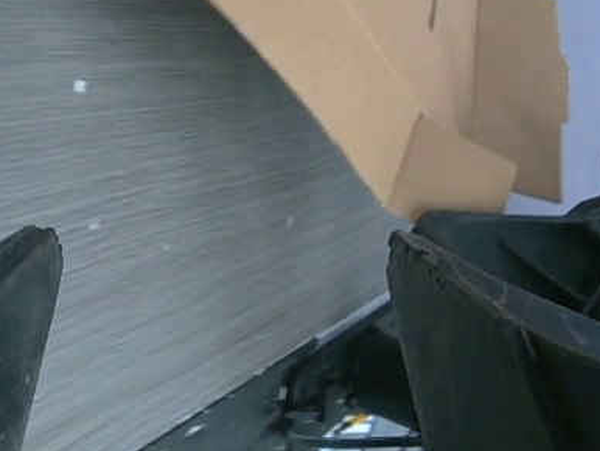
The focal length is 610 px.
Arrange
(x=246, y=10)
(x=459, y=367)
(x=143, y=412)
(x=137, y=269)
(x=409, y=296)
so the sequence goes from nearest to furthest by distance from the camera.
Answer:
(x=459, y=367)
(x=409, y=296)
(x=246, y=10)
(x=137, y=269)
(x=143, y=412)

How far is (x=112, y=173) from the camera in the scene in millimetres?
270

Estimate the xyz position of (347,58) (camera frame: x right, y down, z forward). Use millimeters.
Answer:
(20, -73, 265)

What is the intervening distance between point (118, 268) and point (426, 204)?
15.1 centimetres

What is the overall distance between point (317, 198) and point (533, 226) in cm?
15.8

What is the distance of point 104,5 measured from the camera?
0.808 ft

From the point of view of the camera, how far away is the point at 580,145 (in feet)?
2.21

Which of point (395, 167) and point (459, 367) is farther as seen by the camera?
point (395, 167)

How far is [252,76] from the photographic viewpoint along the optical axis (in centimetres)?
34.1

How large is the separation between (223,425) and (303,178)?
6.43 inches

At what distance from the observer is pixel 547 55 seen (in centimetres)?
42.0

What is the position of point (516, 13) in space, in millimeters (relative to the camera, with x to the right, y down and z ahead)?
(152, -150, 435)

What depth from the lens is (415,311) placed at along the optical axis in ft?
0.44

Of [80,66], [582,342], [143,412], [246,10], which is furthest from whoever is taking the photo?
[143,412]

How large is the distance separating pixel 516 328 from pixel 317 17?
0.613 ft

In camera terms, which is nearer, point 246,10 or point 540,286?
point 246,10

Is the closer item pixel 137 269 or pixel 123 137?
pixel 123 137

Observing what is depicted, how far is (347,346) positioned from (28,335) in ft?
1.24

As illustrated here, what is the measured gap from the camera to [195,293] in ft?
1.10

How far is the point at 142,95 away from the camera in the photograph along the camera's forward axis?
10.81 inches

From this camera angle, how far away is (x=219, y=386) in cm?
37.2

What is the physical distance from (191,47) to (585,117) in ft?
1.68

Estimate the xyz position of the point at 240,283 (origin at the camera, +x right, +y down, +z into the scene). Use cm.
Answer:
(-3.7, 3.5, 37.0)
